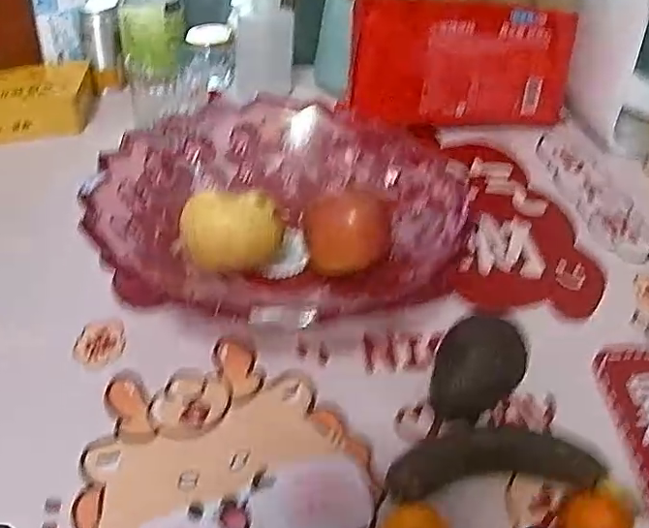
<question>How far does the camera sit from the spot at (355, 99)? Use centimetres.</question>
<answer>61.4</answer>
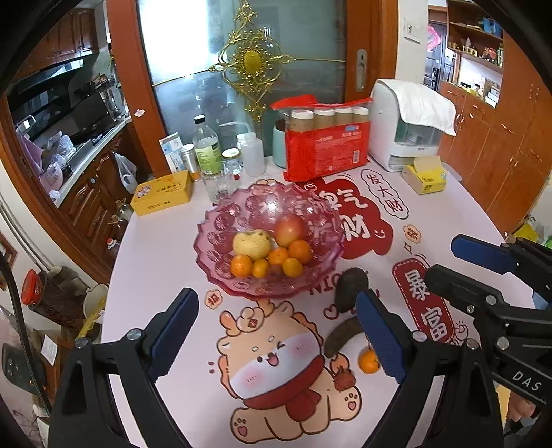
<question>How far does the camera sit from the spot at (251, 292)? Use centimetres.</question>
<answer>31.5</answer>
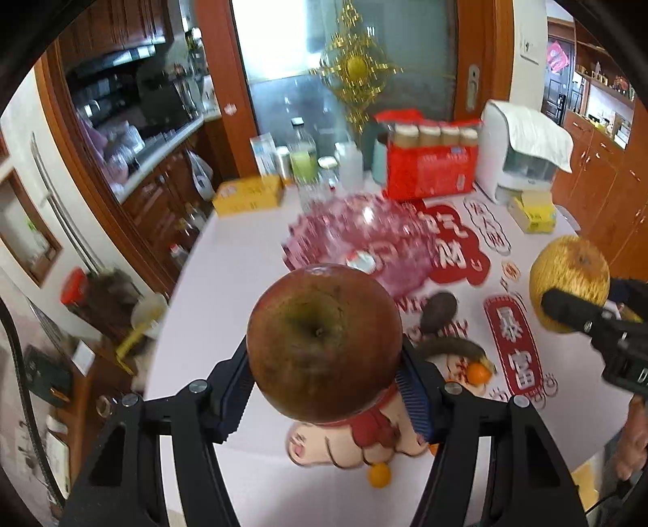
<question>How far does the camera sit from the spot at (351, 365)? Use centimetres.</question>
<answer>7.4</answer>
